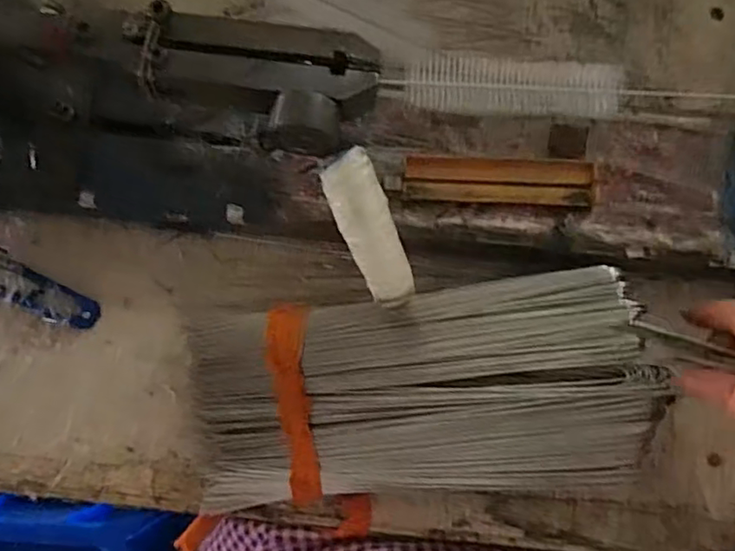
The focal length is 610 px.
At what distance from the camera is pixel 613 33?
1.491 ft

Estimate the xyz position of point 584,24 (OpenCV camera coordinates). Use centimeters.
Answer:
(16.1, -18.7, 45.6)

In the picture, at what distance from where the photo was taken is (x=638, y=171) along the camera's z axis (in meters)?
0.39

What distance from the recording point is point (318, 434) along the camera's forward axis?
35.7 centimetres

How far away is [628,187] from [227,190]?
9.88 inches

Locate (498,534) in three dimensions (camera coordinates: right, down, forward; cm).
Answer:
(8.3, 16.3, 38.7)

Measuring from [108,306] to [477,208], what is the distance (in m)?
0.25

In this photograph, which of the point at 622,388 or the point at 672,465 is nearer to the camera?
the point at 622,388

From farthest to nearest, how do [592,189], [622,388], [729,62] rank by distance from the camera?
1. [729,62]
2. [592,189]
3. [622,388]

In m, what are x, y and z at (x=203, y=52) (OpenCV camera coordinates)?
(-0.076, -0.103, 0.282)

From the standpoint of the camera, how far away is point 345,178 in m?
0.30

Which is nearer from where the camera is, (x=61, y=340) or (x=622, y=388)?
(x=622, y=388)

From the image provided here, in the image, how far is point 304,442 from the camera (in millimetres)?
352

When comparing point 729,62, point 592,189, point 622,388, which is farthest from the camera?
point 729,62

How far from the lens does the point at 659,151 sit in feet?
1.29

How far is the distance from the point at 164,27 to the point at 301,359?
0.19 m

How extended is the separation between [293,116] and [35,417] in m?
0.27

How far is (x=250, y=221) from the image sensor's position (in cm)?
38.9

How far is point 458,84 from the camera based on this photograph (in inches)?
15.52

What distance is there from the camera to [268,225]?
38.9 cm

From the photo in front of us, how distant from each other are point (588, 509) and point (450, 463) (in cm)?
10.4

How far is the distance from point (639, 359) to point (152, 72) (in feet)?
0.96

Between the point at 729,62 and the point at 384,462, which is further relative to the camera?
the point at 729,62
